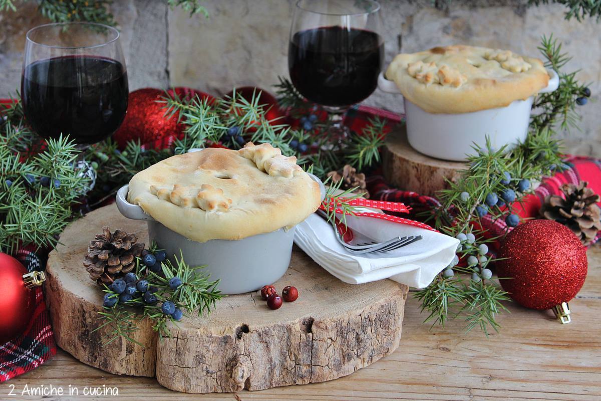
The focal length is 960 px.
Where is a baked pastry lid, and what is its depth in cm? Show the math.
Position in the image: (218, 216)
Endpoints: (117, 205), (324, 195)
Size in pixels = sqrt((324 - 117)**2 + (205 - 195)**2) = 207 px
Actual size ~ 13.4 cm
Distance from the camera = focal length * actual size / size in pixels = 960 * 13.4 / 207 = 62.1 cm
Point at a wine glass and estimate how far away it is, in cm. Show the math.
Position in the image: (74, 81)
Endpoints: (66, 23), (83, 148)
Size in pixels = sqrt((83 - 66)**2 + (148 - 23)**2) = 126 px
Actual size ~ 9.4 cm
Distance from the camera = focal length * actual size / size in pixels = 960 * 9.4 / 126 = 71.6 cm
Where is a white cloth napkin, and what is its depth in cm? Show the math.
Position in the image: (376, 264)
Endpoints: (294, 241), (452, 259)
Size in pixels = sqrt((452 - 294)**2 + (259 - 241)**2) = 159 px
Actual size ~ 11.1 cm
Distance from the camera = focal length * actual size / size in pixels = 960 * 11.1 / 159 = 67.0 cm
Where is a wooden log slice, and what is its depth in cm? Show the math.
Position in the image: (230, 328)
Endpoints: (50, 307), (398, 340)
Size in pixels = sqrt((398 - 50)**2 + (340 - 307)**2) = 350 px
Actual size ~ 23.5 cm
Distance from the camera = focal length * actual size / size in pixels = 960 * 23.5 / 350 = 64.5 cm
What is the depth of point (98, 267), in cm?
64.1
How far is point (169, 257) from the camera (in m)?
0.651
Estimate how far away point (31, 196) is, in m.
0.725
